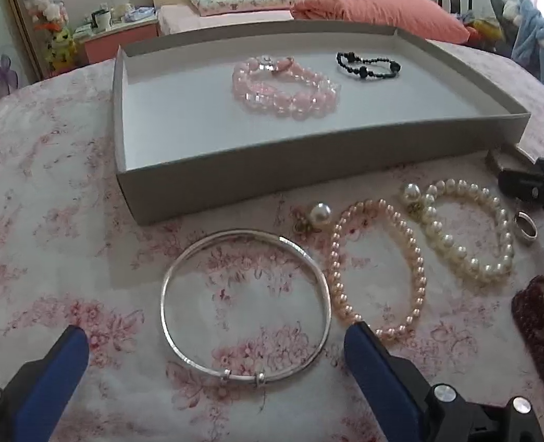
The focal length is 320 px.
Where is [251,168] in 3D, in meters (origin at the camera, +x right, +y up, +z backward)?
(-0.009, 0.024, -0.146)

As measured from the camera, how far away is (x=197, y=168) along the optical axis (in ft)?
0.44

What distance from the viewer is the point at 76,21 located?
150.1 cm

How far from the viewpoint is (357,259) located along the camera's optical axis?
14.3 centimetres

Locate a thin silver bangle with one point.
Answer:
[245, 232]

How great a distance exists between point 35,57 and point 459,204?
236.5 centimetres

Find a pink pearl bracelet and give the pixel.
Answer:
(335,266)

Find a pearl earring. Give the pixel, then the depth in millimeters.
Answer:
(318, 214), 149 millimeters

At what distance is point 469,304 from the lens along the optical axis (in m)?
0.13

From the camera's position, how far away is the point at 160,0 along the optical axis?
160.0cm

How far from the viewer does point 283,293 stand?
12.9 cm

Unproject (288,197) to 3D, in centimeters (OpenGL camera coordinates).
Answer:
(0.9, 1.2, -16.5)

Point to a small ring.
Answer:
(527,227)

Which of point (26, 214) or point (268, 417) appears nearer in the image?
point (268, 417)

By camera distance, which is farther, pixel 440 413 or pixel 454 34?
pixel 454 34

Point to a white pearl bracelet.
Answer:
(443, 240)

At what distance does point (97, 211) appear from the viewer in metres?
0.15

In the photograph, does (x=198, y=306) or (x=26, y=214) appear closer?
(x=198, y=306)

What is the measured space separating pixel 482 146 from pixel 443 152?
5.1 cm

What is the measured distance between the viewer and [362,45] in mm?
324

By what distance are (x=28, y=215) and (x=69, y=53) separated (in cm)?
197.5

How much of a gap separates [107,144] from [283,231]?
13.8cm
